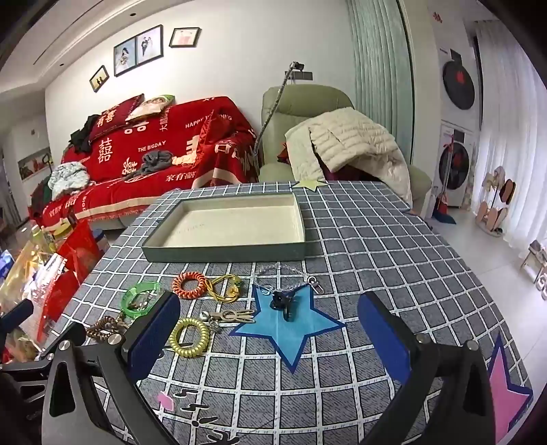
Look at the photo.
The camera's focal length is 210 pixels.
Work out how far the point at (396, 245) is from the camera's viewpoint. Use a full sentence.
The distance from the camera to the point at (396, 245) is 34.8 cm.
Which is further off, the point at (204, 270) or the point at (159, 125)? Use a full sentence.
In terms of distance to the camera, between the point at (204, 270) and the point at (159, 125) the larger belongs to the point at (159, 125).
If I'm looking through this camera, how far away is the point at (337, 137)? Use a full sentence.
Judging by eye, the point at (337, 137) is 77.1 cm from the camera.
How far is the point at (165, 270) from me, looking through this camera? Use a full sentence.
From where the picture was taken, the point at (165, 270) is about 33.1 cm away.
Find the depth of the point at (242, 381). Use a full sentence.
In camera coordinates, the point at (242, 381) has a depth of 17.7 cm.
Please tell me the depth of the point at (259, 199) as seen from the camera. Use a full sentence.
From where the picture was taken, the point at (259, 199) is about 50.5 cm away.
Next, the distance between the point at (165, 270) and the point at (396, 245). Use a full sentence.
The vector from the point at (165, 270) to the point at (396, 245) has a length of 42.5 cm.
